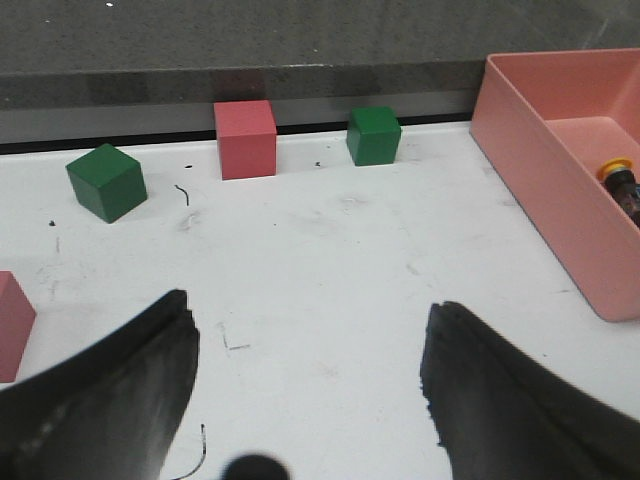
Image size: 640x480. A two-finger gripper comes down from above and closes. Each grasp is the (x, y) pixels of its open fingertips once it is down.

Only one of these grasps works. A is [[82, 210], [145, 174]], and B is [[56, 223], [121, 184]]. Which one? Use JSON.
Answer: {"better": "A", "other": "finger_hits_object"}

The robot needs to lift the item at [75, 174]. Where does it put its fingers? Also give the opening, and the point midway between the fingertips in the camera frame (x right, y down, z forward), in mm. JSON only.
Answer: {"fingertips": [[71, 208], [144, 169]], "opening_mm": 80, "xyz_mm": [-208, -29, 486]}

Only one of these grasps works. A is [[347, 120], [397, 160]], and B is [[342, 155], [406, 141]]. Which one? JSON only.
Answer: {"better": "B", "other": "blocked"}

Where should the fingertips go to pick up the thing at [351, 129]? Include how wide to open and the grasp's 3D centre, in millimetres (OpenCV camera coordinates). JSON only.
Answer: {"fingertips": [[334, 140], [407, 139]], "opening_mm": 88, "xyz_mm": [59, -92, 577]}

